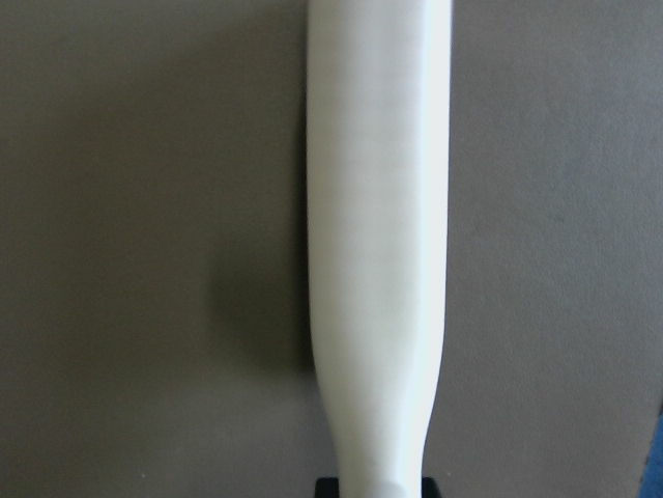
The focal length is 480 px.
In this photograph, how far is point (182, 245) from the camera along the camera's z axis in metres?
0.192

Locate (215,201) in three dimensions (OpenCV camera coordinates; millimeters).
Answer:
(-47, -18, 191)

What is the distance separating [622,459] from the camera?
0.630 feet

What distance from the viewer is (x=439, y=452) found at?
19.4 centimetres

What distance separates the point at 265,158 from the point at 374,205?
0.249 feet

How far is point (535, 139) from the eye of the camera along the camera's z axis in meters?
0.185

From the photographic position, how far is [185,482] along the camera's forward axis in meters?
0.198

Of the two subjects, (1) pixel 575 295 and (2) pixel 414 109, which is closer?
(2) pixel 414 109

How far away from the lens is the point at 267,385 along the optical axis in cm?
19.5

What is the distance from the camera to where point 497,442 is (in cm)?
19.3

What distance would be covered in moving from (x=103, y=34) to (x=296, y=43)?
0.076m

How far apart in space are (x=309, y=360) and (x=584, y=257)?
0.116 m

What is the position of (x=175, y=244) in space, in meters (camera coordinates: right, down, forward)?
(-0.063, -0.001, 0.193)

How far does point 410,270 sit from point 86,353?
0.146m

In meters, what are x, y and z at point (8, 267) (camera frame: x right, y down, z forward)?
(-0.133, 0.008, 0.196)

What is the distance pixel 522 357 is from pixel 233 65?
6.37 inches

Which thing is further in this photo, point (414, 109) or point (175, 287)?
point (175, 287)

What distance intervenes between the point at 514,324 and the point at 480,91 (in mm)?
92

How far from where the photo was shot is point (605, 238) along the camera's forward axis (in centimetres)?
18.7

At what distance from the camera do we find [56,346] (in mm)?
197
